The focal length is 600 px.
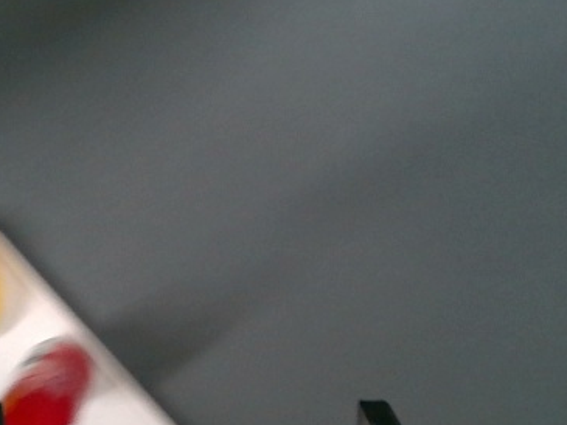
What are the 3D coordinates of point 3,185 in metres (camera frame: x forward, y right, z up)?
(0.390, -0.191, 0.019)

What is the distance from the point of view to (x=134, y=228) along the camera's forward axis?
0.41 metres

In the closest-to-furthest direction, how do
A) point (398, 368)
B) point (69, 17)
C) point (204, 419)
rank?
point (69, 17)
point (204, 419)
point (398, 368)

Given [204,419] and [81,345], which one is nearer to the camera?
[81,345]

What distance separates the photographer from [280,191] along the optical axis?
43.5cm

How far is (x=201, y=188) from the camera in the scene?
42.1cm

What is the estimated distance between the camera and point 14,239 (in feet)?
1.29

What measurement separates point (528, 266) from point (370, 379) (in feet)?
0.49

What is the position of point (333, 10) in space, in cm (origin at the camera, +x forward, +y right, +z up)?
(43.3, 3.5, 14.5)

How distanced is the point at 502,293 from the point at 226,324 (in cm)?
21.5

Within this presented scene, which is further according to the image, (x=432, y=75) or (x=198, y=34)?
(x=432, y=75)

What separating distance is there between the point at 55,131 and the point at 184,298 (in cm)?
14.8

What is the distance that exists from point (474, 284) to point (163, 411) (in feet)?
0.83

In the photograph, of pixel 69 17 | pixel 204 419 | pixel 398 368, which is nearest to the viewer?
pixel 69 17

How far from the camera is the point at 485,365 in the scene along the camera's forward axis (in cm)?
48.2

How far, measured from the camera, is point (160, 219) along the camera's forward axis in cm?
41.7

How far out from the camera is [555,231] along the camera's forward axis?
486mm

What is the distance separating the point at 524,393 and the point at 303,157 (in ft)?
0.84

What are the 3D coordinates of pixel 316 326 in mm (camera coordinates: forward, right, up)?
(449, 23, -84)

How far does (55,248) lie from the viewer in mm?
402

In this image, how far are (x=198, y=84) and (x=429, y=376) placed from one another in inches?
11.03

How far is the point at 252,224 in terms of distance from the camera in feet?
1.42

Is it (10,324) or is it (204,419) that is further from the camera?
(204,419)
